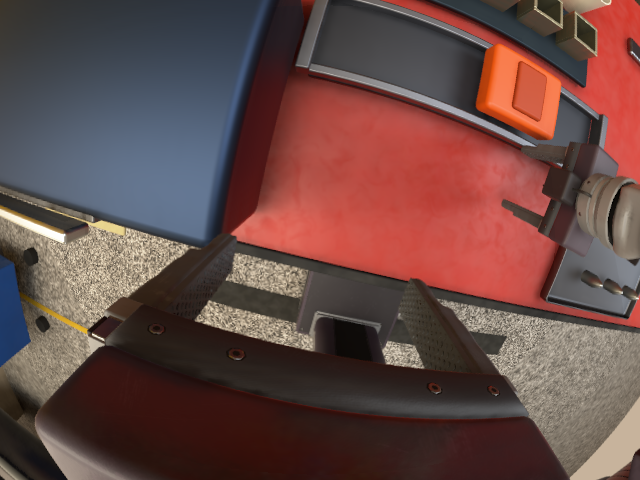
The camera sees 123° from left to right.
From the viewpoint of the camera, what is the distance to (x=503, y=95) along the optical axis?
0.941 feet

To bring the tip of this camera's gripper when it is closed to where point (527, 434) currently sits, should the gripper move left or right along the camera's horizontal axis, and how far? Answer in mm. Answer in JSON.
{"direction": "right", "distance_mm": 50}

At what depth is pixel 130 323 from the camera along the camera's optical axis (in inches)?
2.39

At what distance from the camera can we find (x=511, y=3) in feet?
0.898

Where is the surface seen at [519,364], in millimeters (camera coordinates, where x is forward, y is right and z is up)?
(1550, 1320, -824)

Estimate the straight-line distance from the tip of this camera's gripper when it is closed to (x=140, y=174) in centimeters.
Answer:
18.5

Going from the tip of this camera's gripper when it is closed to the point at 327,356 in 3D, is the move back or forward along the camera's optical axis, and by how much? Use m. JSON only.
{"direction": "back", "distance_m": 0.112}

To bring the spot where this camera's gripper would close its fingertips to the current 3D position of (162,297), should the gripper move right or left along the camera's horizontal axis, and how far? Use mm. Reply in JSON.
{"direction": "left", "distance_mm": 55}

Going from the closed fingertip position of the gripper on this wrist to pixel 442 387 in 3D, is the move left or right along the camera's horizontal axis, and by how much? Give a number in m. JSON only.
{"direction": "right", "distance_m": 0.032}

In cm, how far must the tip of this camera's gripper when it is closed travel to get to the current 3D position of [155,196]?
16.5

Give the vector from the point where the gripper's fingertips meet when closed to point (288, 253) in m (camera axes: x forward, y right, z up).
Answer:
(0.251, -0.047, 0.002)

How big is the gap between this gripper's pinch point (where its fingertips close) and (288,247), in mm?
255

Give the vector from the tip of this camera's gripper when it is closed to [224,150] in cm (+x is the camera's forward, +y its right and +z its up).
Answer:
(4.2, -7.8, 9.4)

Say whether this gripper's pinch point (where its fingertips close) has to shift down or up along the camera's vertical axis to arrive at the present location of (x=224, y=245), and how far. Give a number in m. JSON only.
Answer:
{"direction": "up", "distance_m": 0.019}

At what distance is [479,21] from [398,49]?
154mm

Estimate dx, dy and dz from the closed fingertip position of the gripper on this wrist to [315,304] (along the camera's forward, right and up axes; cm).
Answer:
(96.2, -1.8, -23.0)

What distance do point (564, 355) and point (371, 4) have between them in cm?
241.8

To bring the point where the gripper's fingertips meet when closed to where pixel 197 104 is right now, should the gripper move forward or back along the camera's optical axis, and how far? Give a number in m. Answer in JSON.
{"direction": "forward", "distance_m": 0.029}

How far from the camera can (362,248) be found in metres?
0.434

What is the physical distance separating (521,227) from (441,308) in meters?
0.394
